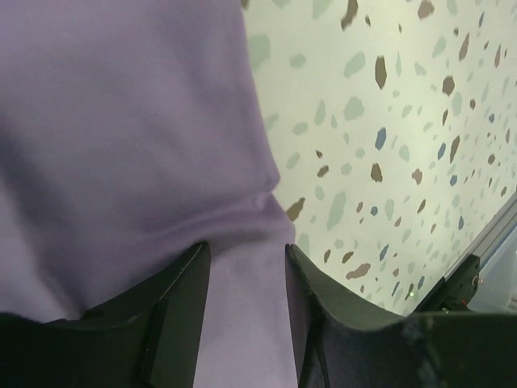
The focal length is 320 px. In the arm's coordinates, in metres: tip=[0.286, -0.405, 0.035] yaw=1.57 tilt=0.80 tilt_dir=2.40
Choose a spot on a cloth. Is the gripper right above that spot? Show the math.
Cloth: pixel (135, 155)
Going straight down, the gripper lands at: (228, 236)
Error right in the image: about -0.042 m
Error up in the image: about 0.045 m
Image right, in the arm's axes = (cos(yaw), sin(yaw)) = (cos(1.57), sin(1.57)) = (0.001, 1.000)
Image up, in the arm's axes = (-sin(yaw), cos(yaw)) = (-1.000, 0.001)
Move = error right * image right + error up * image up = -0.042 * (0.001, 1.000) + 0.045 * (-1.000, 0.001) = (-0.045, -0.042) m
Goal = tip + move = (0.286, -0.405) + (-0.045, -0.042) = (0.241, -0.447) m
Length of the move = sqrt((-0.045)^2 + (-0.042)^2) = 0.062 m
Lined up (within 0.02 m)? 0.062 >= 0.02, so no
